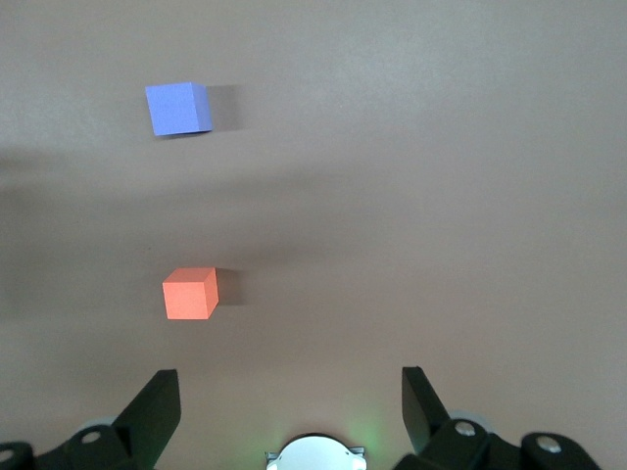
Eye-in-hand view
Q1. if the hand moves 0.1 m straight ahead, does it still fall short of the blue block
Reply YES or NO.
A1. YES

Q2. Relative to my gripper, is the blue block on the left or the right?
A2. left

